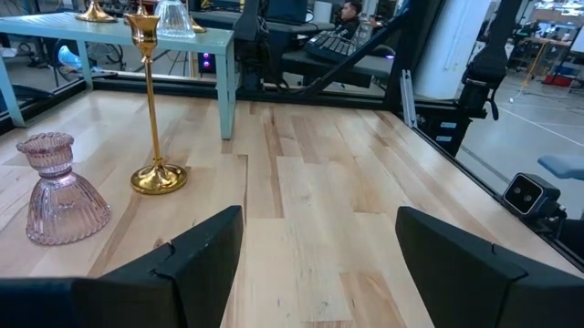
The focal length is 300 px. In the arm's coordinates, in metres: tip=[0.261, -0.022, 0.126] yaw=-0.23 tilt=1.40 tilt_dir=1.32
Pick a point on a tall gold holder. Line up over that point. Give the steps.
Tall gold holder: pixel (159, 179)
Where the gripper would land: below the picture
Offset right in the picture ≈ -0.154 m
Offset up in the picture ≈ 0.203 m
Picture right, in the arm's axes = (cos(yaw), sin(yaw)) = (cos(-0.23), sin(-0.23)) = (0.974, -0.228)
Picture up, in the arm's axes = (-sin(yaw), cos(yaw)) = (0.228, 0.974)
Move = offset right × picture right + offset up × picture up = -0.154 × (0.974, -0.228) + 0.203 × (0.228, 0.974) = (-0.104, 0.233) m
Goal = tip + move = (0.261, -0.022) + (-0.104, 0.233) = (0.157, 0.211) m
Length of the move = √((-0.104)² + 0.233²) = 0.255 m
Lined up already (within 0.02 m)? 0.255 ≥ 0.02, so no
